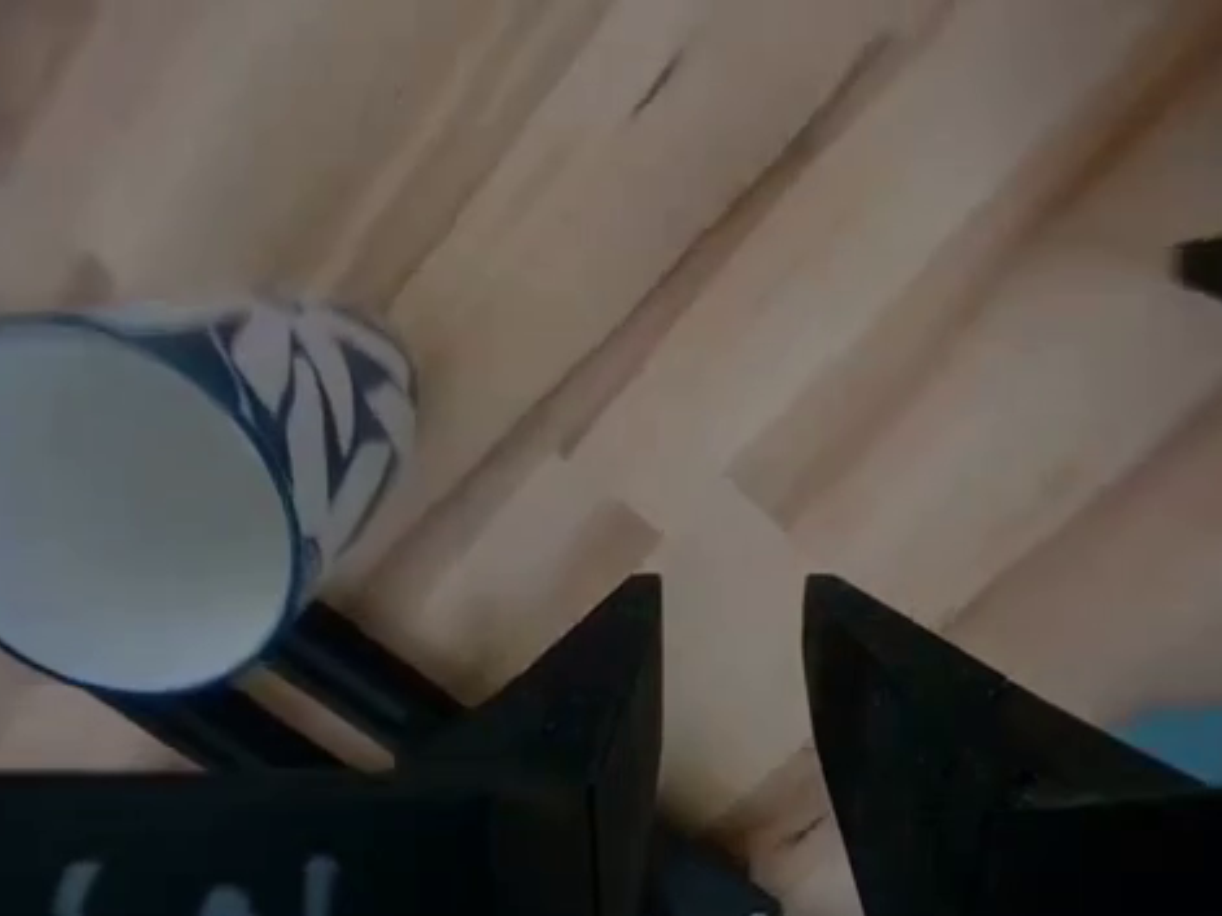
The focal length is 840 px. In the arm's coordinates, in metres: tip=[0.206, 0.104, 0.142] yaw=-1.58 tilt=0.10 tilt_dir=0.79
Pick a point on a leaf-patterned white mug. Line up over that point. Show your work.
Leaf-patterned white mug: pixel (120, 494)
Where the gripper would land: (741, 396)
Error right in the image ≈ -0.124 m
Error up in the image ≈ 0.000 m
Image right, in the arm's axes = (cos(yaw), sin(yaw)) = (cos(-1.58), sin(-1.58)) = (-0.009, -1.000)
Image up, in the arm's axes = (-sin(yaw), cos(yaw)) = (1.000, -0.009)
Move = error right × image right + error up × image up = -0.124 × (-0.009, -1.000) + 0.000 × (1.000, -0.009) = (0.001, 0.124) m
Goal = tip + move = (0.206, 0.104) + (0.001, 0.124) = (0.207, 0.228) m
Distance to move = √(0.001² + 0.124²) = 0.124 m
Lined up before moving (within 0.02 m)? 0.124 ≥ 0.02, so no
